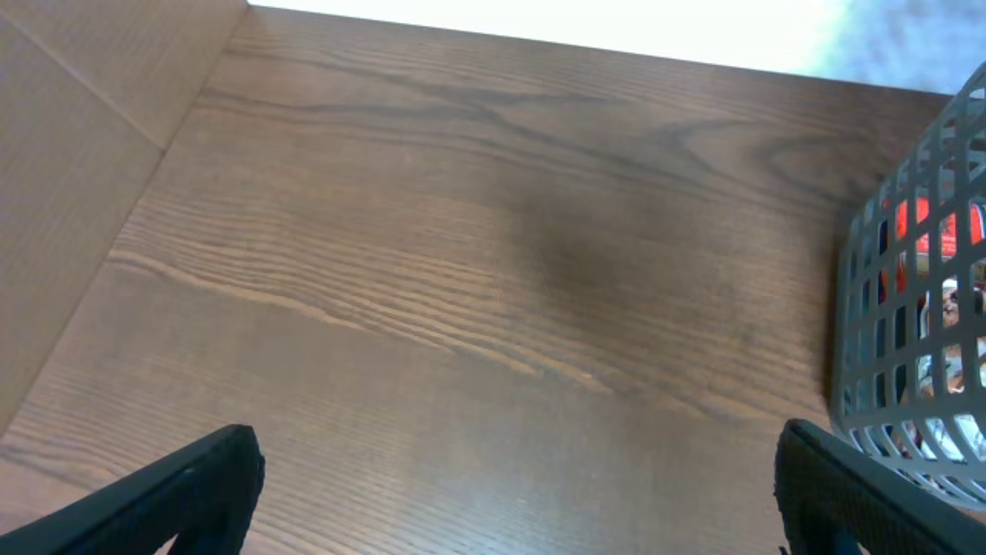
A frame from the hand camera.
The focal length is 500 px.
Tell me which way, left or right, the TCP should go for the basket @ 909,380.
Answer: right
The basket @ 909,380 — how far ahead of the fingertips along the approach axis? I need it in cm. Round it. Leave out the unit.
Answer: 14
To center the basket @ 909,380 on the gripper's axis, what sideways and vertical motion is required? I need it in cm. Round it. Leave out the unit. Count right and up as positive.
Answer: [22, -9]
